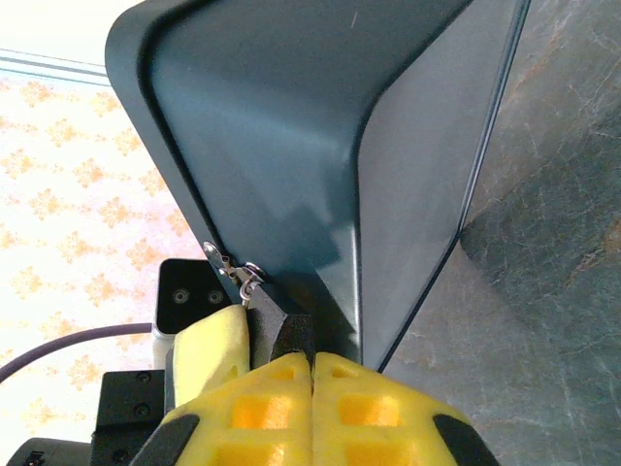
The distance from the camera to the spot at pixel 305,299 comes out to 12.4 centimeters.
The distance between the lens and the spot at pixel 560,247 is 16.1 centimeters.
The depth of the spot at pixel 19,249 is 67.0 centimeters.
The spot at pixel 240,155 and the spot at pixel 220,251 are 6.0 centimeters apart.
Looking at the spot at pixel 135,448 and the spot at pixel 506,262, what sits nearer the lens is the spot at pixel 135,448.
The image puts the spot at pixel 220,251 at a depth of 14.1 centimeters.
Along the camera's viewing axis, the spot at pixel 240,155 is 9.0 centimeters out.
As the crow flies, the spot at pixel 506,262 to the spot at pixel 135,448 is 19.1 centimeters.
